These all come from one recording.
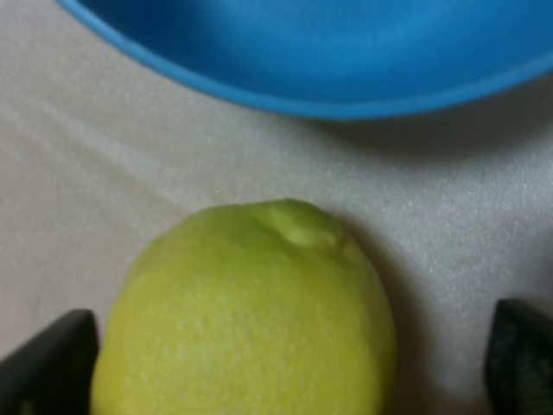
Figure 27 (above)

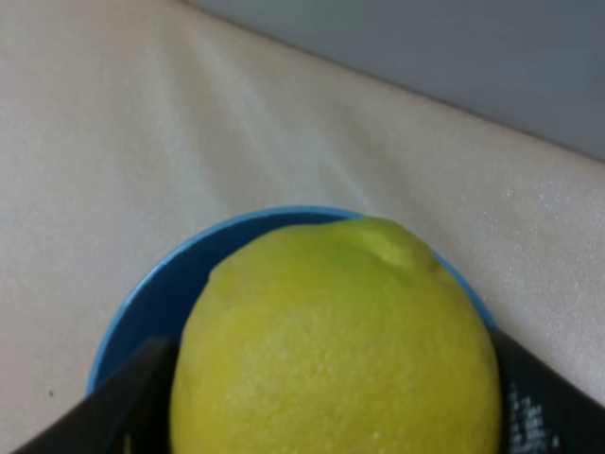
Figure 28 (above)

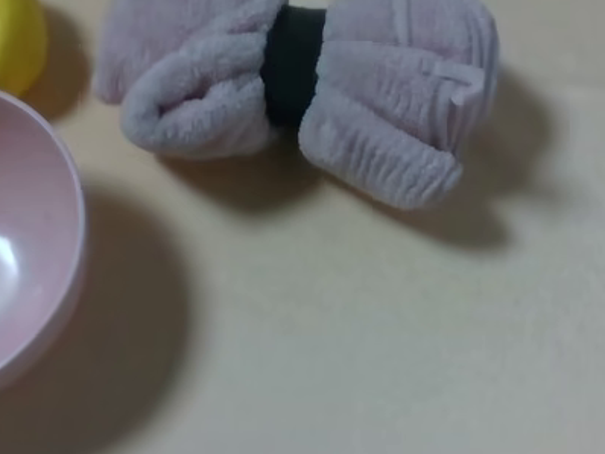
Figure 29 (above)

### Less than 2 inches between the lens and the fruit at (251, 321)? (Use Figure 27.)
Nope.

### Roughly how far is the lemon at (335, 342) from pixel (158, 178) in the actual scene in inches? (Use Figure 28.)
6.0

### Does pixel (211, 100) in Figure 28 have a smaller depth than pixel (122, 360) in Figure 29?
Yep.

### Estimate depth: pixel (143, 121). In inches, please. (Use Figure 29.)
15.8

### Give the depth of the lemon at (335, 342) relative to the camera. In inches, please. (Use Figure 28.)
3.4

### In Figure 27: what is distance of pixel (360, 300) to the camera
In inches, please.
3.4

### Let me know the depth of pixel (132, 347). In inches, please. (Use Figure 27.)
3.3

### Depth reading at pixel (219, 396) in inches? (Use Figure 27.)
3.1

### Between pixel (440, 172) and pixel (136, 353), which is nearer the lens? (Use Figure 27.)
pixel (136, 353)

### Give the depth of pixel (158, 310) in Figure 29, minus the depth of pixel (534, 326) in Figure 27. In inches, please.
13.4

